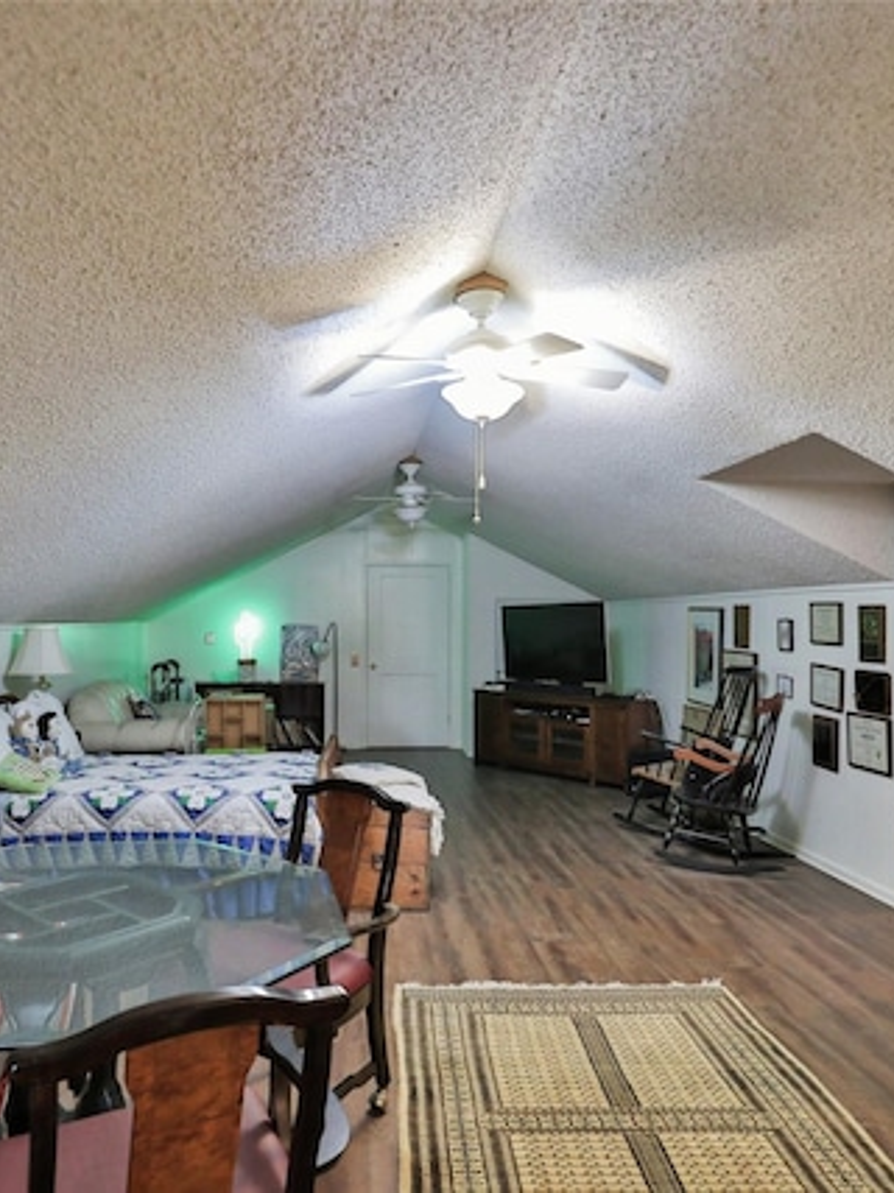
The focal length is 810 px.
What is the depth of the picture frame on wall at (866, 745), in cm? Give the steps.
Opposite edges: (869, 714), (869, 773)
Real span: about 31.3 cm
Span in the image = 773 - 714 = 59 px
Distance from the camera = focal length * real span / span in the image = 810 * 31.3 / 59 = 429.7 cm
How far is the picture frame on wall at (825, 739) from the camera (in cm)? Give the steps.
Opposite edges: (825, 715), (825, 770)
Real span: about 31.7 cm
Span in the image = 770 - 715 = 55 px
Distance from the camera = focal length * real span / span in the image = 810 * 31.7 / 55 = 466.9 cm
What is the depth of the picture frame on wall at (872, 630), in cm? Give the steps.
Opposite edges: (872, 604), (872, 663)
Real span: about 31.2 cm
Span in the image = 663 - 604 = 59 px
Distance from the camera = focal length * real span / span in the image = 810 * 31.2 / 59 = 428.3 cm
